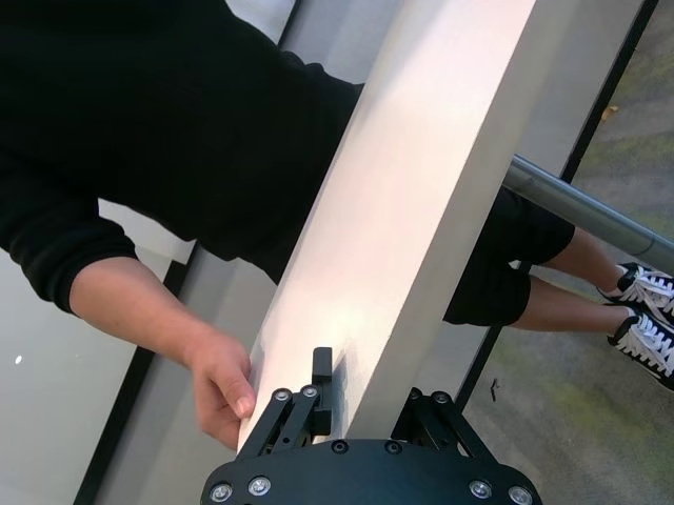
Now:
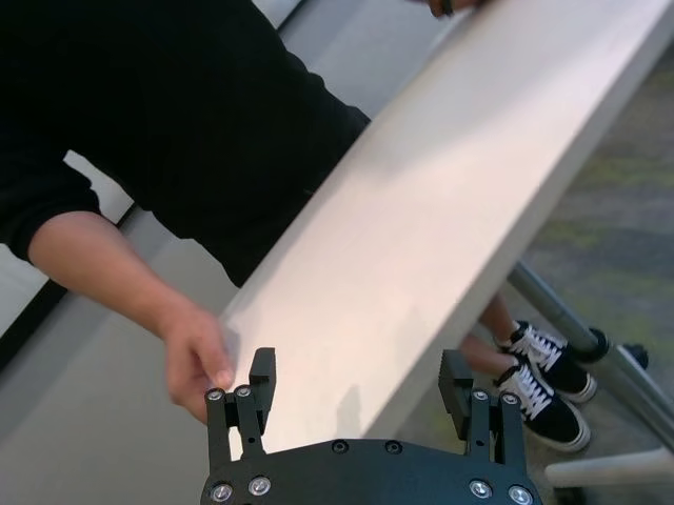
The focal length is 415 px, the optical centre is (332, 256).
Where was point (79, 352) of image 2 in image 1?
[185, 388]
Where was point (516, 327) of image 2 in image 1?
[623, 272]
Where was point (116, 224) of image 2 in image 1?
[186, 264]
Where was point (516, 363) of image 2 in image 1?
[632, 314]
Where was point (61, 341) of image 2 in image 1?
[168, 381]
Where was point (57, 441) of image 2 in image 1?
[188, 470]
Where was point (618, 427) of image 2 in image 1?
out of view
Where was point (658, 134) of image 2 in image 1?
out of view
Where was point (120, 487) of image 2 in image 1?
out of view
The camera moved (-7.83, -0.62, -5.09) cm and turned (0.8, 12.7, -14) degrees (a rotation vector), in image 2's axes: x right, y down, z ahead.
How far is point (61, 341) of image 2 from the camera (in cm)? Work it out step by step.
In image 1: (168, 381)
Lens distortion: small
Without the rotation = (168, 381) rotated by (-0.8, -12.7, 14) degrees = (18, 343)
Disparity in x = 18 - 61 = -43 px
Pixels from centre = 18 - 332 = -314 px
Depth = (focal length × move right - pixels from centre × move ahead) / disparity = (415 × (-7.83) - (-314) × (-5.09)) / (-43) = (-3249.45 - 1598.26) / (-43) = -4847.71 / (-43) = 112.7 cm
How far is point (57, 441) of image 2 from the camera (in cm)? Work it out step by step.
In image 1: (188, 470)
Lens distortion: small
Without the rotation = (188, 470) rotated by (-0.8, -12.7, 14) degrees = (16, 446)
Disparity in x = 16 - 57 = -41 px
Pixels from centre = 16 - 332 = -316 px
Depth = (focal length × move right - pixels from centre × move ahead) / disparity = (415 × (-7.83) - (-316) × (-5.09)) / (-41) = (-3249.45 - 1608.44) / (-41) = -4857.89 / (-41) = 118.5 cm
